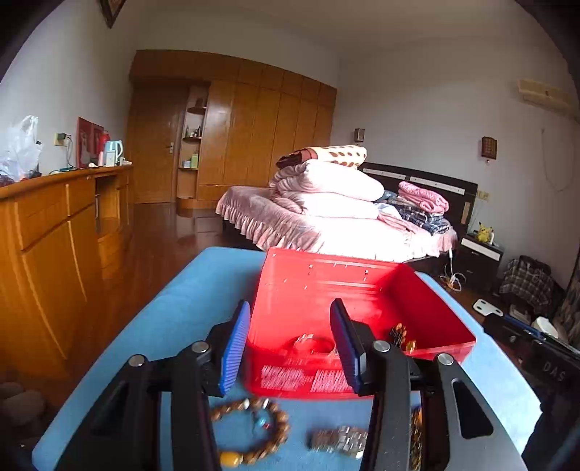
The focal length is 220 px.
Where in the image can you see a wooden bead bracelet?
[250,430]

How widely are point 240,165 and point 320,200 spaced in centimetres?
245.6

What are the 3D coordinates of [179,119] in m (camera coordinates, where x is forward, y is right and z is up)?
(2.888, -1.808, 2.087)

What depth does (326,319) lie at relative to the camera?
0.999ft

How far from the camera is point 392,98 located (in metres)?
2.531

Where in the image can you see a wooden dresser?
[54,232]

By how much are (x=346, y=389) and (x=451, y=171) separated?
2.794 metres

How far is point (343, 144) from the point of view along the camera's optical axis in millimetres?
3530

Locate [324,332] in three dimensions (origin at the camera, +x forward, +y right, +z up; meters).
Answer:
(0.277, 0.045, -0.112)

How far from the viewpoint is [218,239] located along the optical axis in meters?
2.178

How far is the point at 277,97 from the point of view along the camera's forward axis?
3074 millimetres

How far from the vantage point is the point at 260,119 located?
310.9 centimetres

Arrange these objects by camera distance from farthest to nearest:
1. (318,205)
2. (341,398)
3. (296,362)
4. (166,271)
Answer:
(166,271)
(318,205)
(341,398)
(296,362)

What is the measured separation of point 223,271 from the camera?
1.298 ft

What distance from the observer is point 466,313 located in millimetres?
340

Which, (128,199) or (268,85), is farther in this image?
(268,85)

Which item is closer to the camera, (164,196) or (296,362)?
(296,362)

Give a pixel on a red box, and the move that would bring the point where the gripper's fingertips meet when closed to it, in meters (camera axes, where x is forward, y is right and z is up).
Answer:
[326,286], offset (0.251, 0.062, -0.034)

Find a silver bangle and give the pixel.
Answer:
(312, 343)

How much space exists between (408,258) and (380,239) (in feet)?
1.337

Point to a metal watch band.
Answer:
[339, 440]

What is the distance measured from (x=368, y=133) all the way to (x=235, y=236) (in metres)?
2.604
